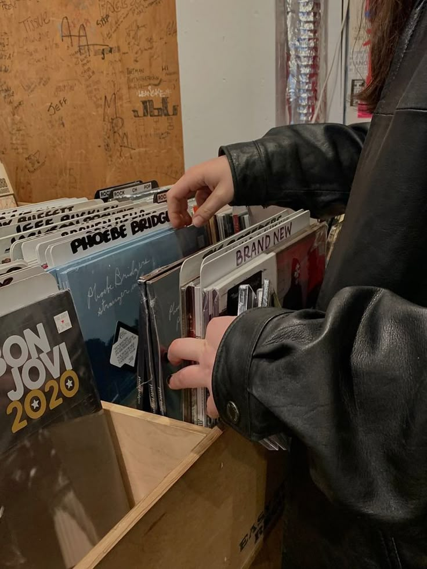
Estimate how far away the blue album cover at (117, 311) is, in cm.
83.9
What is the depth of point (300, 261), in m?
0.963
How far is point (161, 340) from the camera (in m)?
0.753
